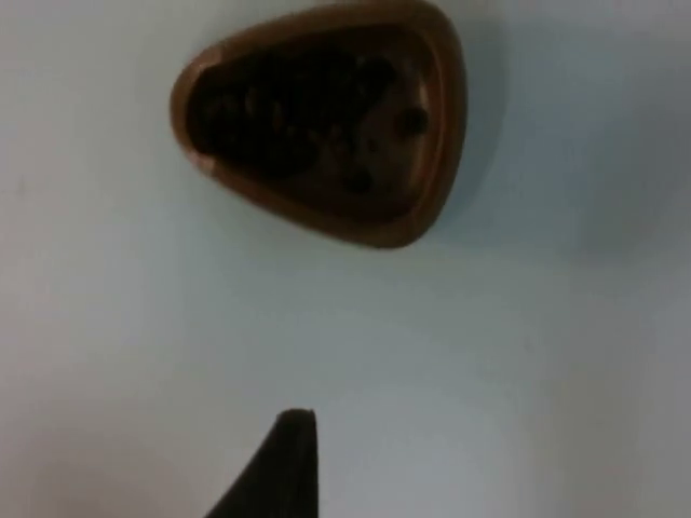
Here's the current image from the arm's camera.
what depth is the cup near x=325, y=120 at ~21.9 cm
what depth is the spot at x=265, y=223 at ~23.9 cm
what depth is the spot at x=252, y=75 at ~21.8 cm
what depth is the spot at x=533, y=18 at ~22.4 cm
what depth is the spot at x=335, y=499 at ~25.1 cm
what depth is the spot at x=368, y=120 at ~21.9 cm
